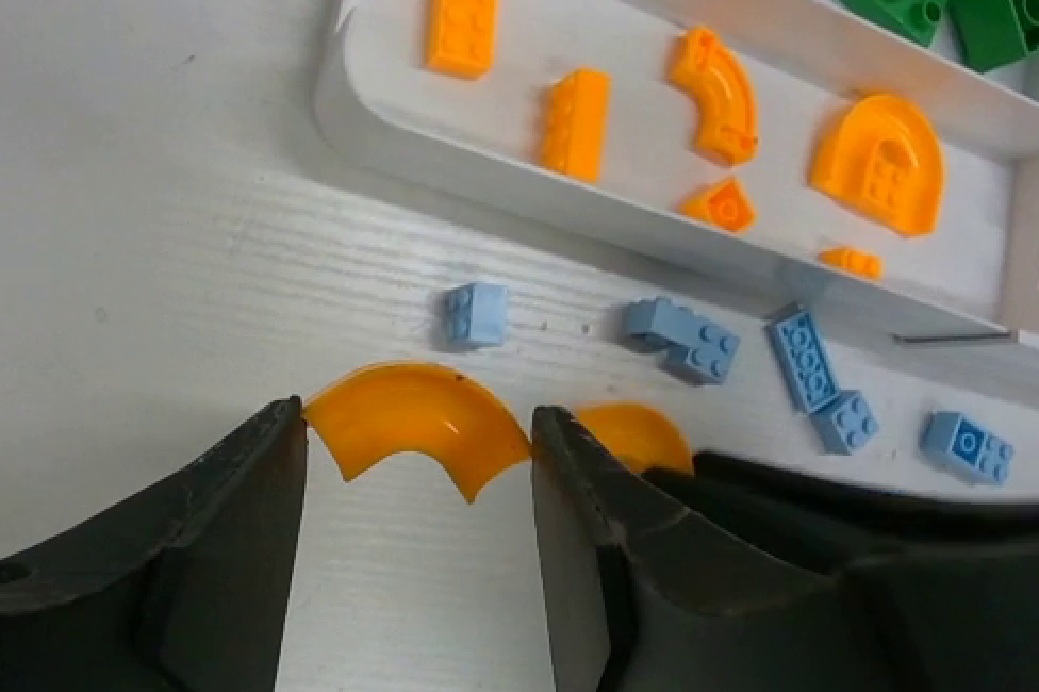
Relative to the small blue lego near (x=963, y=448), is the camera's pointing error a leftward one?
yes
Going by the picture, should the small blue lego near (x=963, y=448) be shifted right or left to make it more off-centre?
right
